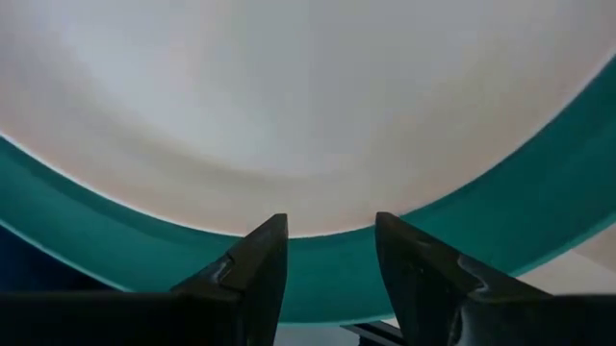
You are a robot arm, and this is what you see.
The camera sees the spot at <292, 30> at a depth of 10.4 centimetres.
The camera sees the spot at <423, 272> at a depth of 7.7 centimetres.
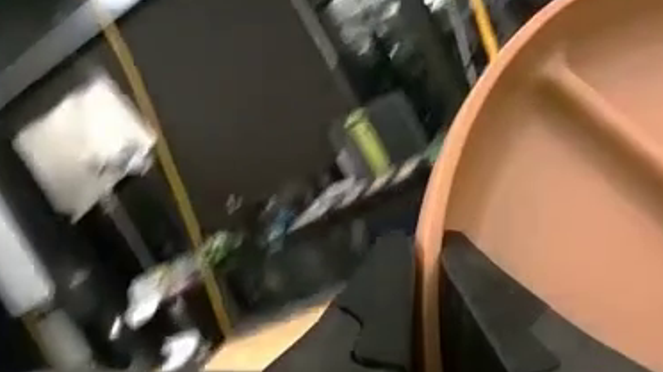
The camera sees the spot at <548, 84> at a depth of 13.5 centimetres.
The camera sees the spot at <98, 136> at a depth of 360.7 centimetres.
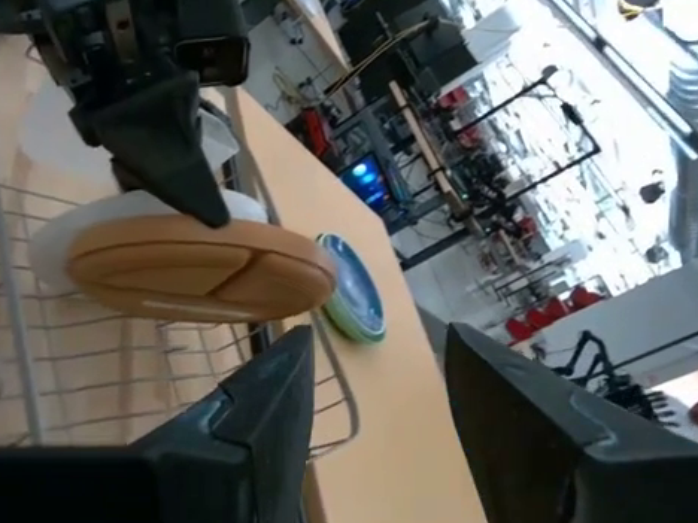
The camera sees the spot at <158, 96> at a depth of 25.3 centimetres.
The camera sees the spot at <528, 389> at a depth of 7.5 centimetres.
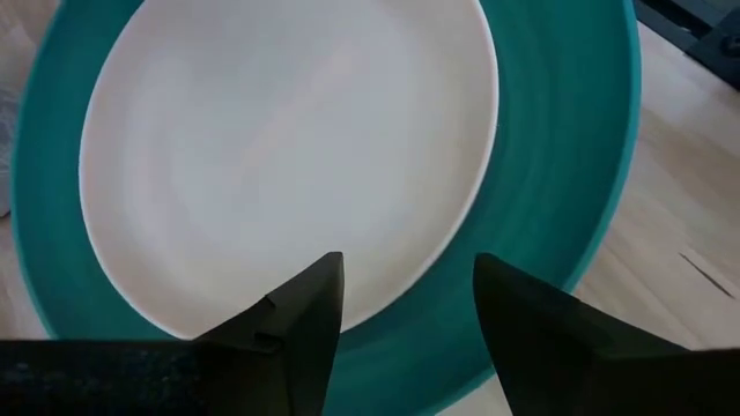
The camera sees the spot at <435, 75> at a depth of 16.3 centimetres.
The camera sees the spot at <286, 311> at a depth of 7.1 centimetres.
